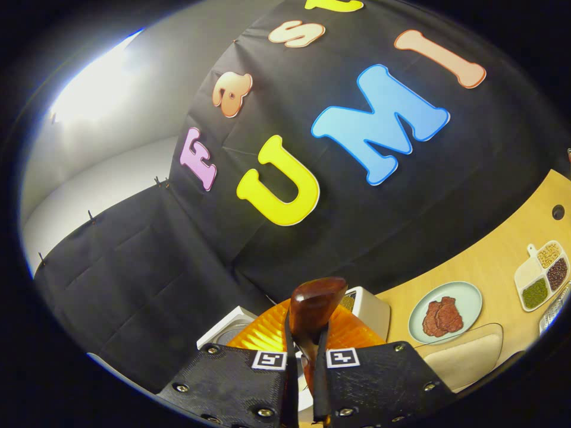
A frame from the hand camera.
How far away from the viewer does the spot at (278, 179) sit, in mm?

653 millimeters

distance camera the spot at (391, 244)
Give it in mm.

533 millimeters

which one closer to camera, the wooden spoon located at (311, 309) or the spot at (187, 328)?

the wooden spoon located at (311, 309)

For the spot at (393, 315) and the spot at (461, 194), whose distance to the camera is larger?

the spot at (393, 315)

What distance separates the spot at (315, 225) from the camera, in mm?

647 millimeters

how far is the wooden spoon located at (311, 309) from the spot at (315, 225) in real life
Give it in mm.

573 millimeters

